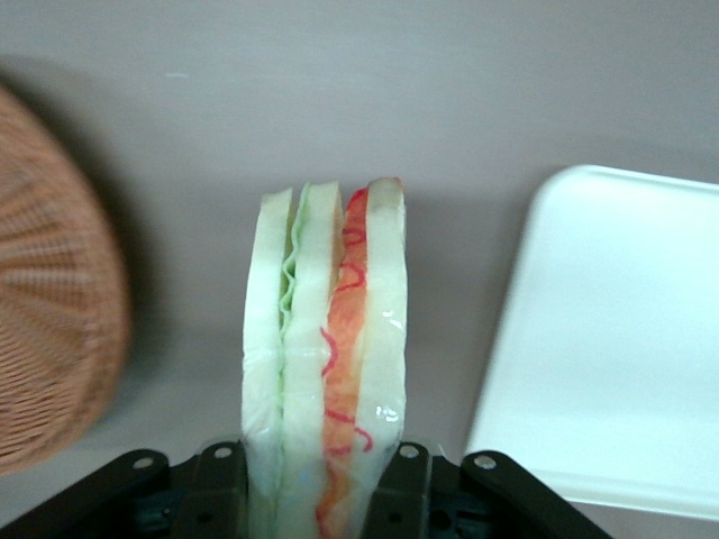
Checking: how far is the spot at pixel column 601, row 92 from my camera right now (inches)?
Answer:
10.6
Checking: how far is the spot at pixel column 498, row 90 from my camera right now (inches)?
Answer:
10.6
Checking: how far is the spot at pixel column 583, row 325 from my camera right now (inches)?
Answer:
12.4
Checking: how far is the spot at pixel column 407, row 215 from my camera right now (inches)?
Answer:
11.6
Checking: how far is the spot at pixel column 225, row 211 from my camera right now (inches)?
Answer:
11.7
